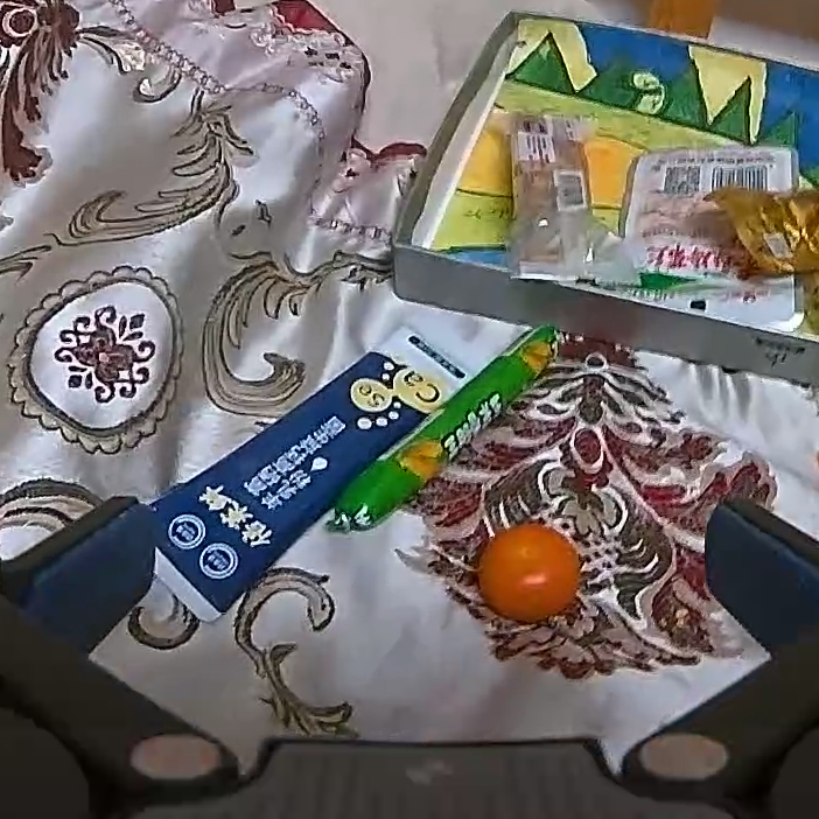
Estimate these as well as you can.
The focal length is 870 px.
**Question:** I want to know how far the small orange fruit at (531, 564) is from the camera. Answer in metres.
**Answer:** 0.270 m.

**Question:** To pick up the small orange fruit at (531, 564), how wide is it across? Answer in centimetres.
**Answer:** My estimate is 3.4 cm.

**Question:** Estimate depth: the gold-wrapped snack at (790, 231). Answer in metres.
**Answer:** Approximately 0.394 m.

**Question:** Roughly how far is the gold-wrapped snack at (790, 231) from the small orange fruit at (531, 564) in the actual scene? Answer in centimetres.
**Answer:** Around 22.2 cm, point to point.

